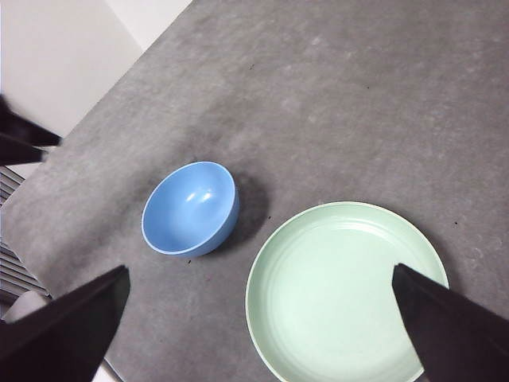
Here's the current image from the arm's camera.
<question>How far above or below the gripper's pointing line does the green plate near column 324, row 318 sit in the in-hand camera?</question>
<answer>down: 184 mm</answer>
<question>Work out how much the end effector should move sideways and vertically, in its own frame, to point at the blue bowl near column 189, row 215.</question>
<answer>left: 100 mm, down: 144 mm</answer>
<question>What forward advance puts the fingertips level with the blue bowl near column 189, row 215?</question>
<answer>approximately 354 mm</answer>
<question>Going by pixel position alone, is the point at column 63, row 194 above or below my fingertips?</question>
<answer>above</answer>
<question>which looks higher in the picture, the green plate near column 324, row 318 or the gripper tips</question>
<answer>the gripper tips</answer>
